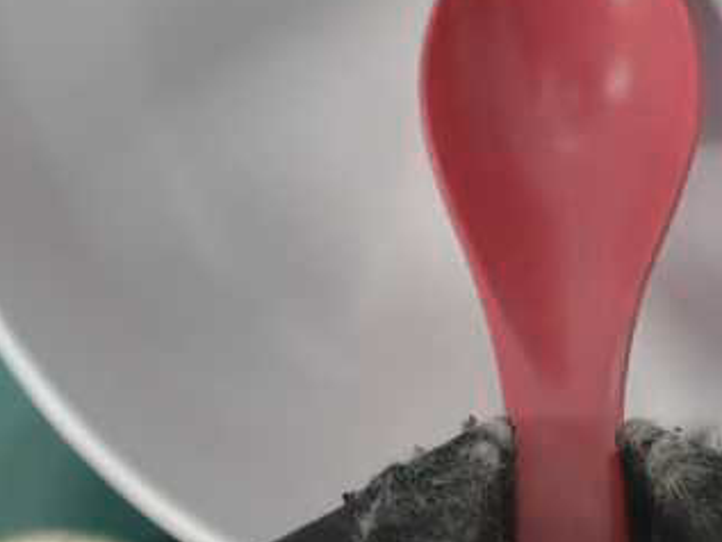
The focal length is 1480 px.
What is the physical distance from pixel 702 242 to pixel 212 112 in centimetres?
7.3

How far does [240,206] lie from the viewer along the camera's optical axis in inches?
8.62

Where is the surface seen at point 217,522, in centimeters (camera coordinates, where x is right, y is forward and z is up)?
(-1.8, 18.9, -3.2)

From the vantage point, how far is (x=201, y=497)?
7.53 inches

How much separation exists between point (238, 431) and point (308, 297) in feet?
0.089

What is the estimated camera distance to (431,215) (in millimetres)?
226

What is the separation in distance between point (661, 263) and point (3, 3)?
3.83 inches

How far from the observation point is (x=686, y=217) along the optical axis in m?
0.216

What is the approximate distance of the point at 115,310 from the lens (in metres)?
0.202

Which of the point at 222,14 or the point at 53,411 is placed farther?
the point at 222,14

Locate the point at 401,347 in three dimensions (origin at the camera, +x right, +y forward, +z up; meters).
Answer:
(0.006, 0.217, -0.011)

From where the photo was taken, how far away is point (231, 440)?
19.8 centimetres

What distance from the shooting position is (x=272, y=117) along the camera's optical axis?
0.224m

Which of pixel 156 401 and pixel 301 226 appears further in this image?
pixel 301 226

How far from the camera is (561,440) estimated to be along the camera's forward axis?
161mm

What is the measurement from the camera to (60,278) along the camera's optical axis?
0.653 ft

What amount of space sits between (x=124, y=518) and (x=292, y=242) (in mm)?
73

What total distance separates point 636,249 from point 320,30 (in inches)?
2.80

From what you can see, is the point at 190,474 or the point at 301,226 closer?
the point at 190,474

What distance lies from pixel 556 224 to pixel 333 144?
0.187 ft

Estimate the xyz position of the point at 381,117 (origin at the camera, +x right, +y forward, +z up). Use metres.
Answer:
(0.003, 0.229, 0.023)
